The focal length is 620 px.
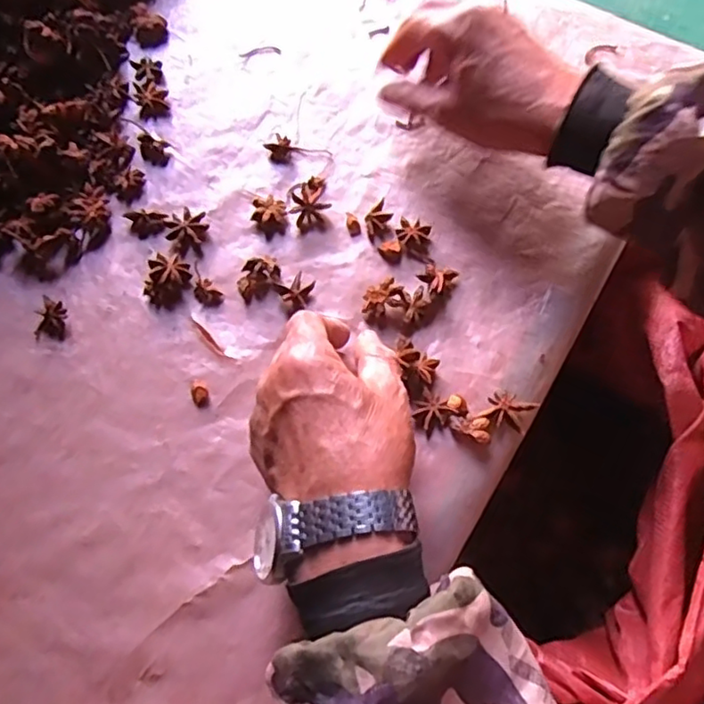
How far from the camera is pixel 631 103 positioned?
13.34 inches

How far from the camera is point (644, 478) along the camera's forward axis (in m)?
0.546

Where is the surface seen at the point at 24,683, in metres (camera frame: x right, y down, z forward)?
(-0.171, 0.172, 0.325)

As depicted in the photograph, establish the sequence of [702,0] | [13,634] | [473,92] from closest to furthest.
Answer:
[13,634] < [473,92] < [702,0]

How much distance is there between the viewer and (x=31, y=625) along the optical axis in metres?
0.336

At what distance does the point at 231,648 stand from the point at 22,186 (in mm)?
331

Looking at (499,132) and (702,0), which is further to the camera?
(702,0)

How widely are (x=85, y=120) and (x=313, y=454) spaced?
1.067ft

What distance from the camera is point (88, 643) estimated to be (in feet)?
1.089

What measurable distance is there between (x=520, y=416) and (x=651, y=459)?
0.775ft

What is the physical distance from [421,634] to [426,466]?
5.50 inches

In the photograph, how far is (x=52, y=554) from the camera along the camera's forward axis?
1.147 feet

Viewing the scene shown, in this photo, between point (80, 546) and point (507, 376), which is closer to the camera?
point (80, 546)

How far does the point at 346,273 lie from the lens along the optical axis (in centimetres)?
42.1

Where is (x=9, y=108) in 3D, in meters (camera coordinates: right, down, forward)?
(-0.239, -0.170, 0.436)

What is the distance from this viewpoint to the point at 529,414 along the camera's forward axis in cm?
37.6

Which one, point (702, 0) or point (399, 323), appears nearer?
point (399, 323)

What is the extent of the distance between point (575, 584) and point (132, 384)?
0.417 meters

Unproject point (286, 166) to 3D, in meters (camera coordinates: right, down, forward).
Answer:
(-0.048, -0.136, 0.457)

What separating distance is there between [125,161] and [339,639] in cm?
37.0

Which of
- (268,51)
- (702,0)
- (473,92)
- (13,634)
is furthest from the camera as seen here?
(702,0)

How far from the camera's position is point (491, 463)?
37.0cm

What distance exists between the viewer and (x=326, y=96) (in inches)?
18.94
